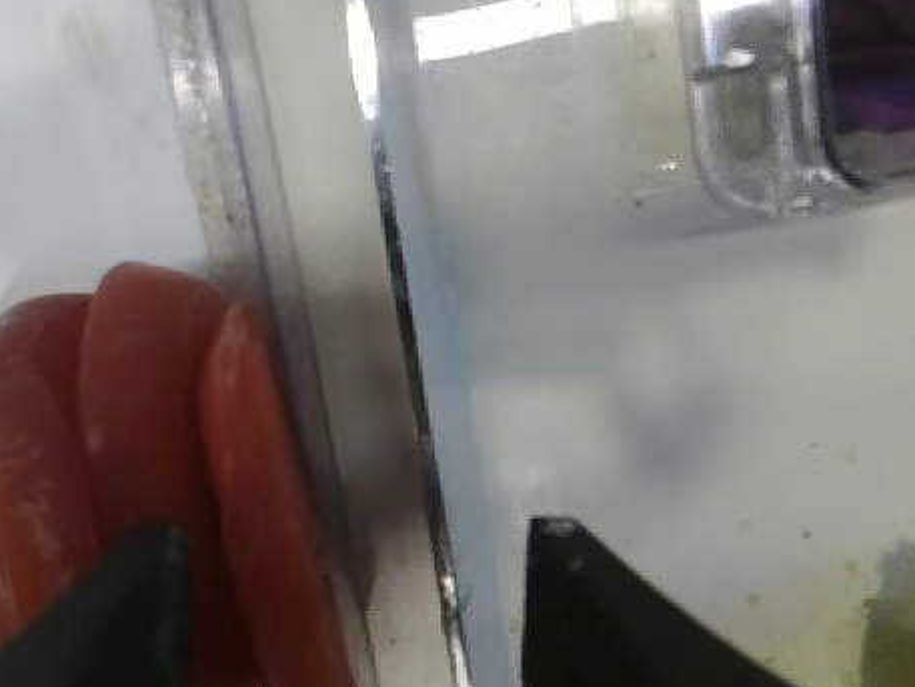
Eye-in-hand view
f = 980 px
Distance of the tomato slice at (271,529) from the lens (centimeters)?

13.6

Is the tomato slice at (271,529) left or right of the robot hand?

left

